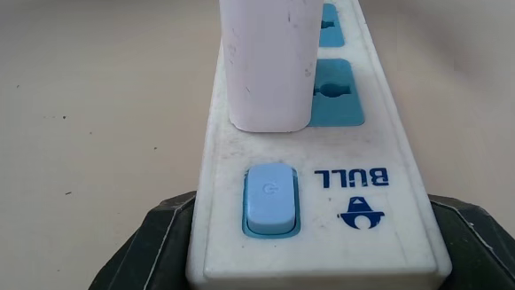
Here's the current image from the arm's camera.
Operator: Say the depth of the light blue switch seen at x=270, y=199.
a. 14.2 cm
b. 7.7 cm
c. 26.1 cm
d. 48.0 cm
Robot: b
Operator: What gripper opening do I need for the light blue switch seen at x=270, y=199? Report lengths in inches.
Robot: 0.4 in
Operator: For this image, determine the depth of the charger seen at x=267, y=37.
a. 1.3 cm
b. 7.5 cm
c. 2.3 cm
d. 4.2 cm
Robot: b
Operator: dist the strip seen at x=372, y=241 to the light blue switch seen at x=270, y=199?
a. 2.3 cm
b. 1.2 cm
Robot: a
